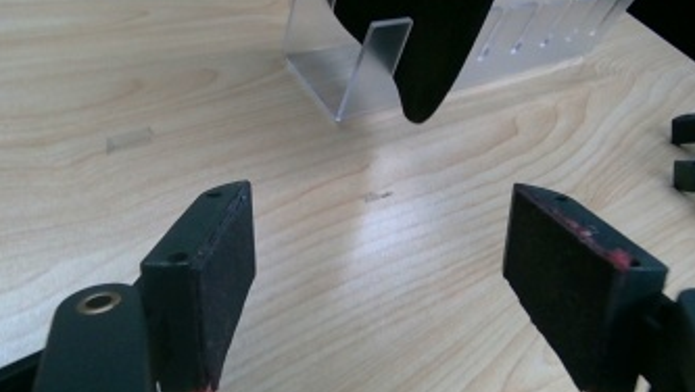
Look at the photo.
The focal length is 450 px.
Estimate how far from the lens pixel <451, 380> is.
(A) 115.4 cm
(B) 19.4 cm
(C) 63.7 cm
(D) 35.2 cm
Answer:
B
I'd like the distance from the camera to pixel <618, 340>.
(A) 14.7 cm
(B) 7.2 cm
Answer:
B
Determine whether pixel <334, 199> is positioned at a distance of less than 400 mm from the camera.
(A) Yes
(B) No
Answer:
A
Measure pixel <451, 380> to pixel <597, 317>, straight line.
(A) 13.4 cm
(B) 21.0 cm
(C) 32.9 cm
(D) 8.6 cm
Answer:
A
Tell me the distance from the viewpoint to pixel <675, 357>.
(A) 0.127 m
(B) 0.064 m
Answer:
B
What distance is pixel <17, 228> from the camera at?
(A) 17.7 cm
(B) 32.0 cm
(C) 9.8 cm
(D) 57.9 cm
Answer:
A
